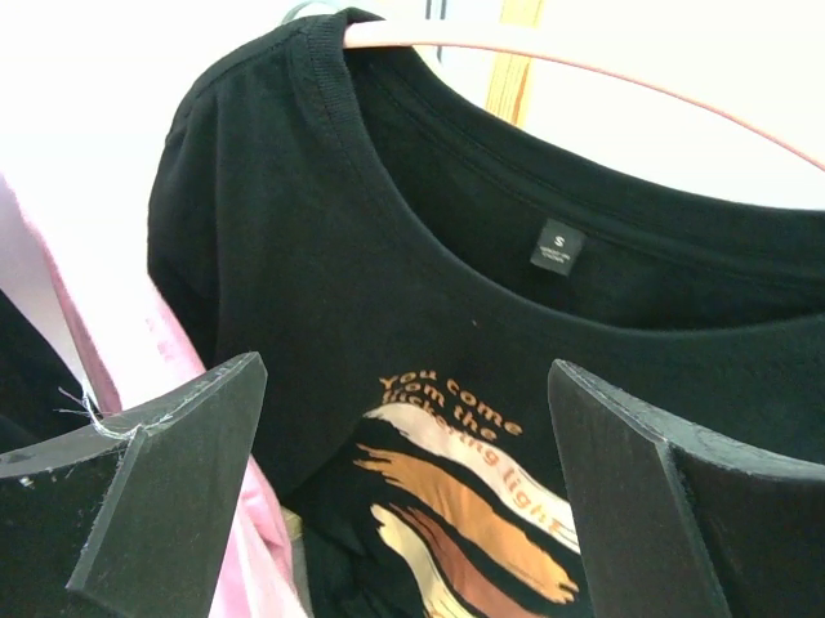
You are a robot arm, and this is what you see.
end effector tip to the t-shirt near (328,250) distance: 95 millimetres
